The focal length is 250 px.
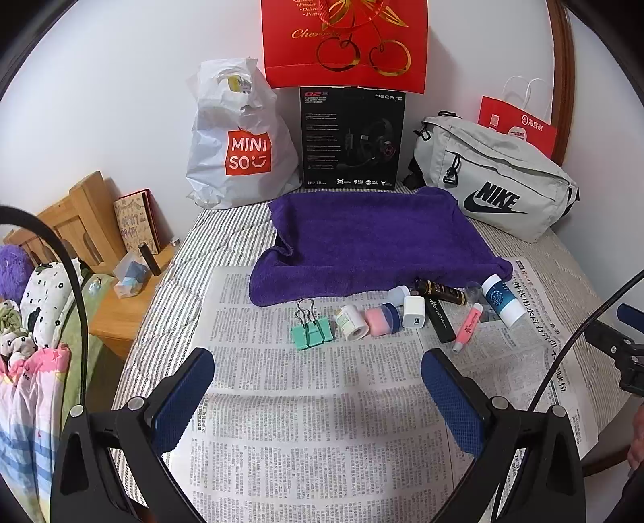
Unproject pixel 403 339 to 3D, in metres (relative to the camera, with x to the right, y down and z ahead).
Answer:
(0.098, 0.069, 0.266)

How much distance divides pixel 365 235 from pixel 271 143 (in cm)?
22.7

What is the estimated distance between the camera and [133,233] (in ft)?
2.078

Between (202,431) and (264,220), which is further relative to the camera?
(264,220)

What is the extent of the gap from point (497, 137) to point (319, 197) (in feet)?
1.338

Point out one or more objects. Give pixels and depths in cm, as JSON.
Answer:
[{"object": "black headset box", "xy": [352, 137], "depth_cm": 44.0}, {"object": "pink highlighter", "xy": [467, 328], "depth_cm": 25.6}, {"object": "wooden bedside stand", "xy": [119, 317], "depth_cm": 50.0}, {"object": "white charger cube", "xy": [413, 313], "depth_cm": 26.1}, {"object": "white Miniso bag", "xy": [238, 141], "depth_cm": 37.8}, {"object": "grey Nike pouch", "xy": [495, 177], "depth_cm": 36.6}]

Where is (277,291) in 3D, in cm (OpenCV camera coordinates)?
(-5.0, 1.4, 30.1)

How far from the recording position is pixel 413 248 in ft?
1.217

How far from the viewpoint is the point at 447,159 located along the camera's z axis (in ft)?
1.322

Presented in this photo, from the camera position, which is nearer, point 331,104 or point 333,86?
point 333,86

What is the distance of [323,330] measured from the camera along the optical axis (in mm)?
267

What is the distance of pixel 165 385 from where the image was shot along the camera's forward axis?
72 millimetres

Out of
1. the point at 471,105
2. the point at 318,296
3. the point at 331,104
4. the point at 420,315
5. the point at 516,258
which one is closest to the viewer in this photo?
the point at 420,315

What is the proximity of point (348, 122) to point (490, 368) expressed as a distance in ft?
1.564

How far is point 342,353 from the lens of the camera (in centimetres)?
25.7

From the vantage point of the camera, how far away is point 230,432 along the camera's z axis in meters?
0.192

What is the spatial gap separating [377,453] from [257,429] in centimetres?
11.2

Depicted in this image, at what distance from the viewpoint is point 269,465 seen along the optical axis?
17.1 centimetres
